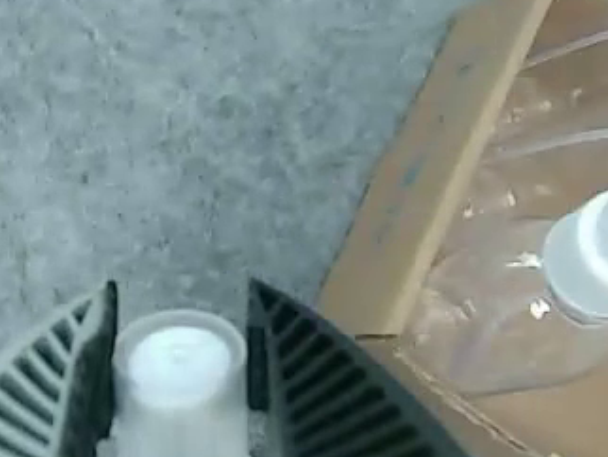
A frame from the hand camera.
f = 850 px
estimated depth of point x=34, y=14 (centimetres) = 27
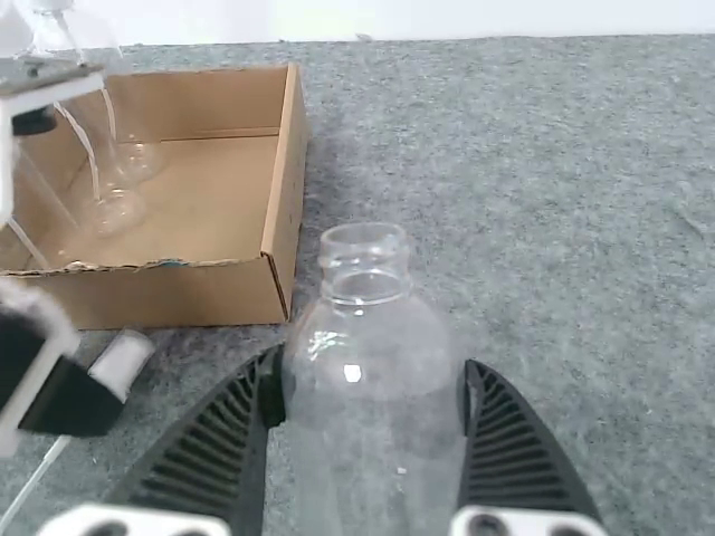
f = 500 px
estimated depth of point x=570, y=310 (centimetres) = 25
